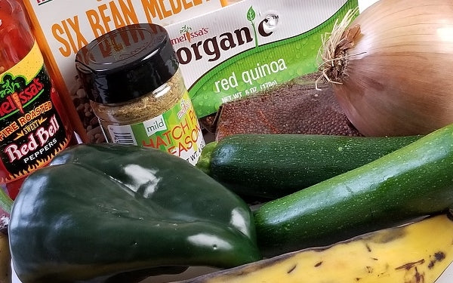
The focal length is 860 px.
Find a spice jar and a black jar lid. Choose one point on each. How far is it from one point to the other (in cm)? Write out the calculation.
Spice jar: pixel (140, 90), depth ≈ 48.3 cm
Black jar lid: pixel (126, 63), depth ≈ 47.4 cm
Difference across the image ≈ 1.6 cm
Depth difference = 48.3 - 47.4 = 0.9 cm
Distance = sqrt(difference across the image^2 + depth difference^2) = sqrt(1.6^2 + 0.9^2) = 1.8 cm
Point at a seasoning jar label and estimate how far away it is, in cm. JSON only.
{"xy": [165, 132], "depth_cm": 50.9}
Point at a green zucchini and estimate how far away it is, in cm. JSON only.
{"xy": [288, 160], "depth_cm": 49.3}
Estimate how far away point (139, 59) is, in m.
0.475
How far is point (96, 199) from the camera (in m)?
0.429
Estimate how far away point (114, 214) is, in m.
0.423
